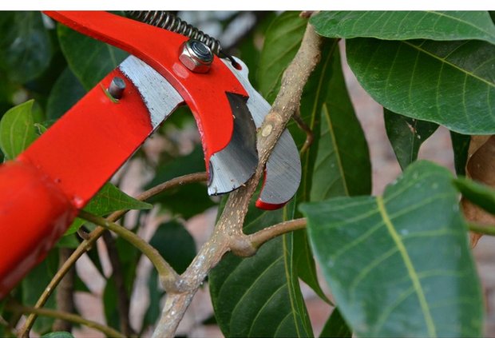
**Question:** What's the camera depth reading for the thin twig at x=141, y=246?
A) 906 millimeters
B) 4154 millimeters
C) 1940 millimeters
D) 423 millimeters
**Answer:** D) 423 millimeters

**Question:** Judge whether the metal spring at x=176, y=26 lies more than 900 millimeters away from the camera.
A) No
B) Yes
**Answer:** A) No

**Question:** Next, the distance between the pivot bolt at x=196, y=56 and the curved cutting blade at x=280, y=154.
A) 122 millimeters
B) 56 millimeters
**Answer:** B) 56 millimeters

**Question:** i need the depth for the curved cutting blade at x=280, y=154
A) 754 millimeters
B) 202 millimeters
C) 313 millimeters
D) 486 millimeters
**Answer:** D) 486 millimeters

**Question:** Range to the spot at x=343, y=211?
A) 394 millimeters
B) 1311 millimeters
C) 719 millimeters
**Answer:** A) 394 millimeters

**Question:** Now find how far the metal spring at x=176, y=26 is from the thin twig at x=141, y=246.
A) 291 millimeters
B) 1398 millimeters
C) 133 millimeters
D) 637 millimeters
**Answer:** C) 133 millimeters

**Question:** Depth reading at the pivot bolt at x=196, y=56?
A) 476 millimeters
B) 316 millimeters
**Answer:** A) 476 millimeters

